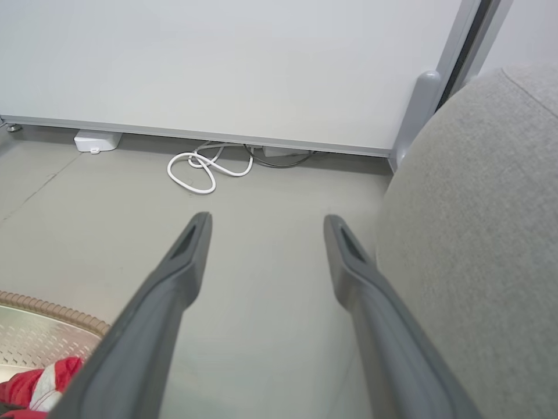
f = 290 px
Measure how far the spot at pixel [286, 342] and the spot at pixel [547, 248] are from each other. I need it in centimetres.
About 32.7 cm
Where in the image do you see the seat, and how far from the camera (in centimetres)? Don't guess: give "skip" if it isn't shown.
[511, 233], 15.0 cm
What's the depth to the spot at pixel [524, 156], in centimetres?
About 16.2 cm
